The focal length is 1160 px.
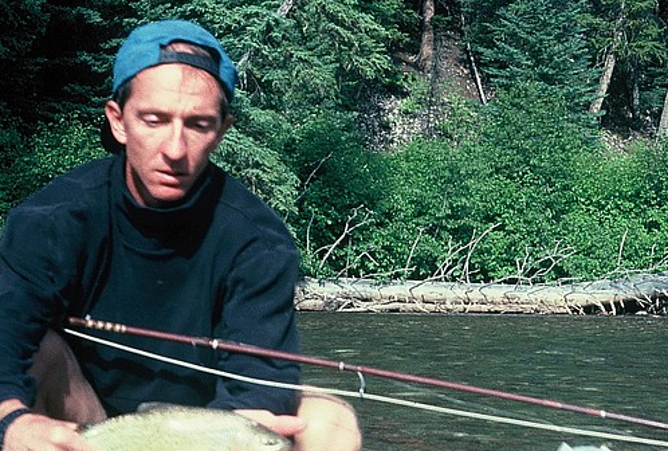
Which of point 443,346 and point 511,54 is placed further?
point 511,54

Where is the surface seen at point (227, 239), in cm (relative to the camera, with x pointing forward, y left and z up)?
(396, 36, -5)

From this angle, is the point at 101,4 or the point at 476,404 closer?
the point at 476,404

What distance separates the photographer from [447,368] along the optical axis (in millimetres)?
12050

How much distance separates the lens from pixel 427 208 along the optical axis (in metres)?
27.3

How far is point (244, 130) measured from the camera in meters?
26.6

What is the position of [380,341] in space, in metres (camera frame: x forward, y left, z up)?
(14.91, -0.60, -1.50)

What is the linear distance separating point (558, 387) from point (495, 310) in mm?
12682

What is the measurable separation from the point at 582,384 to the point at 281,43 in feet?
64.5

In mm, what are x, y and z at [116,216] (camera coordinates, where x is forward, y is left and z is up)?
(3934, 724, 27)

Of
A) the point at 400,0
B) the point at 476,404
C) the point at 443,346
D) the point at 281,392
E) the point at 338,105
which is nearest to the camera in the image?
the point at 281,392

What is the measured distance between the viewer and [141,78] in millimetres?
3767

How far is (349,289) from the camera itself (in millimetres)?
22648

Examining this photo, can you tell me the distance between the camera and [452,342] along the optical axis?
15.3 m

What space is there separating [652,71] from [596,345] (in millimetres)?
32468

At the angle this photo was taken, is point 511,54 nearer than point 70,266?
No

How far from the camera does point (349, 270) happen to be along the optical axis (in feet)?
86.5

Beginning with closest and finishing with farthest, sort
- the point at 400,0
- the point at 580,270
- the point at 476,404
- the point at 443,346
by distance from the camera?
1. the point at 476,404
2. the point at 443,346
3. the point at 580,270
4. the point at 400,0

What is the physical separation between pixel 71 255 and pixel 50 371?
15.5 inches

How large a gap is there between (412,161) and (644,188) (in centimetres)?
616

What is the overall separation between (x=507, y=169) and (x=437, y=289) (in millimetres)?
8676

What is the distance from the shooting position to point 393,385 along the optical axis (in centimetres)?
1097

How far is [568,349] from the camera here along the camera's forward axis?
14841mm
